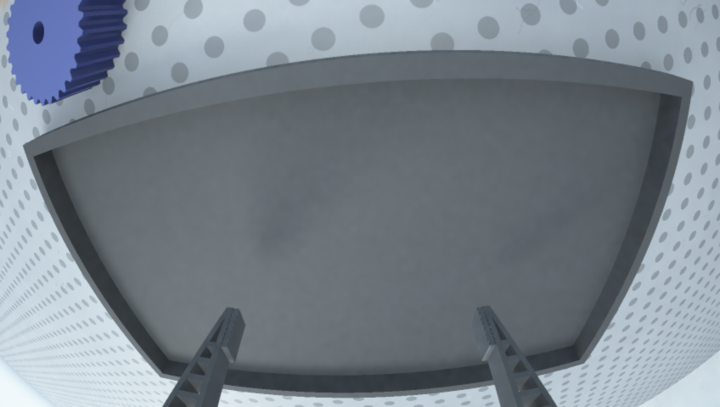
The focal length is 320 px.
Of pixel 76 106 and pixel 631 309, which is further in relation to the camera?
pixel 631 309

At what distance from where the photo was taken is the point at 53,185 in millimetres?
102

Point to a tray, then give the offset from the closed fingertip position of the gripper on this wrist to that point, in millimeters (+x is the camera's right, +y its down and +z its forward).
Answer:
(370, 213), offset (4, -40, -1)

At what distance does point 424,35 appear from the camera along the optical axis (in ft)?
0.278

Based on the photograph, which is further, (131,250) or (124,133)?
(131,250)

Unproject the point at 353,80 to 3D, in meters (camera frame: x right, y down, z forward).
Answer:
(-0.002, -0.032, 0.079)

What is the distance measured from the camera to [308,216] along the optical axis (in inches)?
4.46

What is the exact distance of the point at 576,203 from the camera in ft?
0.353

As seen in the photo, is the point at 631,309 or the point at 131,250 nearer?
the point at 131,250

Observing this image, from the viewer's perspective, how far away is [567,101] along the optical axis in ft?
0.291

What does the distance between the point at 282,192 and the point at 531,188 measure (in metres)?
0.089

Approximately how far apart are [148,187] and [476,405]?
9.84 inches

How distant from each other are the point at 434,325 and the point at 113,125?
6.14 inches

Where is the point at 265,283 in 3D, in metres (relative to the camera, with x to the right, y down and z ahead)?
(-0.041, 0.034, 0.131)

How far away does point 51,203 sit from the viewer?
0.101 m

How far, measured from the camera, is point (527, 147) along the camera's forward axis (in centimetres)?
9.8

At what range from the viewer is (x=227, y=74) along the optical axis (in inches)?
3.60

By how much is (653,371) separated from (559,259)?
288mm

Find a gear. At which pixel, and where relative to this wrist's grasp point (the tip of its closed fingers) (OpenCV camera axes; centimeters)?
[64,46], offset (-9.3, -9.3, -5.1)
